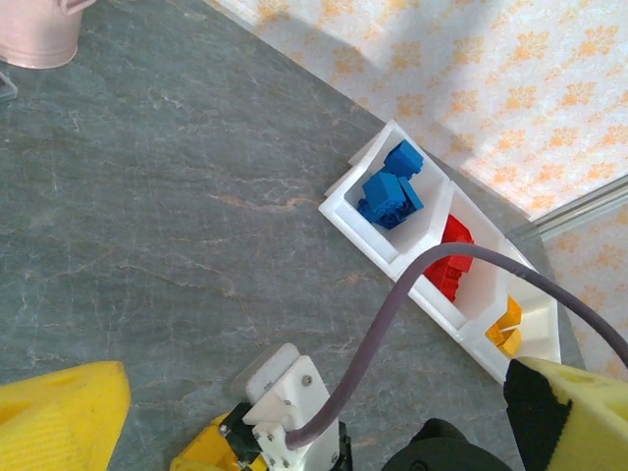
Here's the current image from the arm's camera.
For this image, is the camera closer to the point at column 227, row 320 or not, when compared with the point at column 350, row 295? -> yep
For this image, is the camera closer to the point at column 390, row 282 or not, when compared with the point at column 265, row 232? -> nope
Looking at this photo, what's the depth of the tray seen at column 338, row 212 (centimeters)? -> 43.4 centimetres
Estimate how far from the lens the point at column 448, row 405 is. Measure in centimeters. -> 44.8 centimetres
